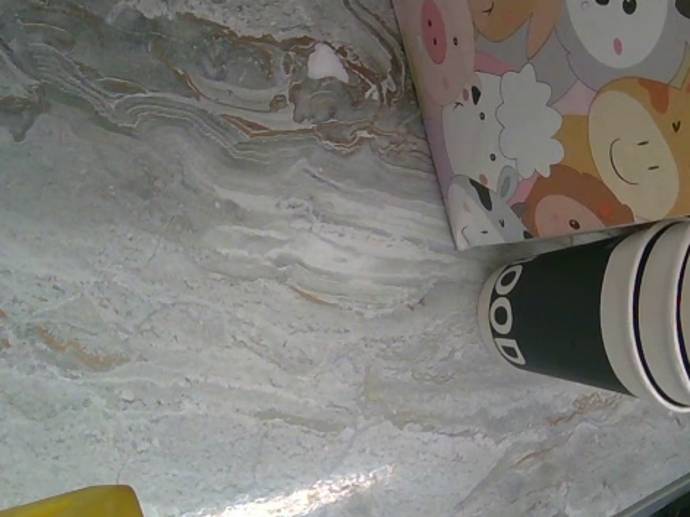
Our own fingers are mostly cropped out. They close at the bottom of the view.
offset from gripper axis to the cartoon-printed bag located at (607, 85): Right 6.5 cm / up 5.2 cm.
